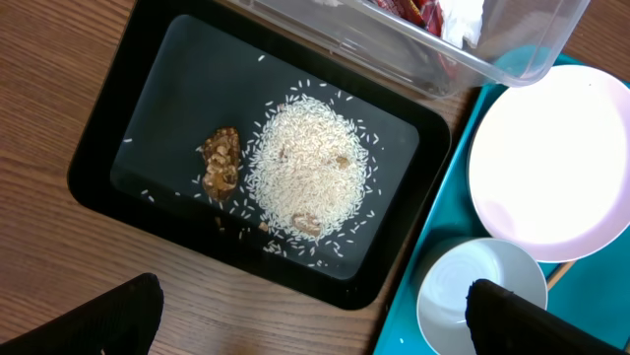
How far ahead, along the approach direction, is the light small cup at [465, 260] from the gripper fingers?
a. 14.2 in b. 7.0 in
b
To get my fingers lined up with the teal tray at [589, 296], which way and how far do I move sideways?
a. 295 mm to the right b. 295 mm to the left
a
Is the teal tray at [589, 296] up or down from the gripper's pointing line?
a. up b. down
b
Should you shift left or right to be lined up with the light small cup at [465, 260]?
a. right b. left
a
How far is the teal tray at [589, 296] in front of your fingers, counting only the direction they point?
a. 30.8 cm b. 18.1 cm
b
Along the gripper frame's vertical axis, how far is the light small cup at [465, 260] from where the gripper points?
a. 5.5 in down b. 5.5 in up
a
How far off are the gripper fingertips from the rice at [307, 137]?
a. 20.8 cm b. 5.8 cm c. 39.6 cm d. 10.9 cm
a
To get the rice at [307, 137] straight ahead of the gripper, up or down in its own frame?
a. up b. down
b
